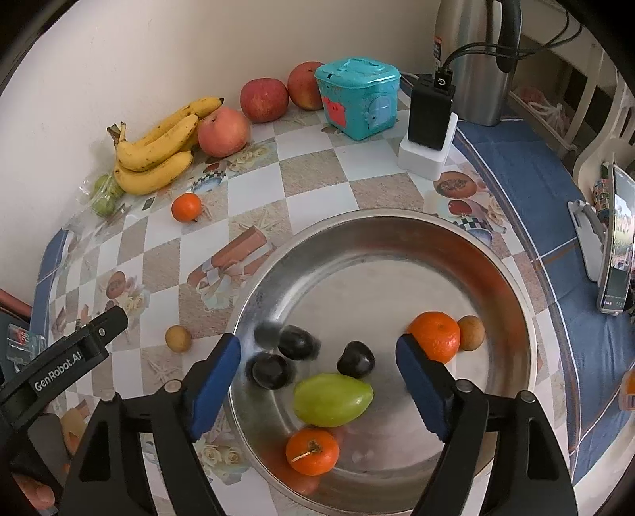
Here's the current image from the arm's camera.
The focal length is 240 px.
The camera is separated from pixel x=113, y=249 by 28.1 cm.
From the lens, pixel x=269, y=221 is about 23.8 cm away.
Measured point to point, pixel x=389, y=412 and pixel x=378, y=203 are 18.5 cm apart.
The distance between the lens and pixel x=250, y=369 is 17.3 cm.
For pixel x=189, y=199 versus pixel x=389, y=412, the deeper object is pixel x=189, y=199.
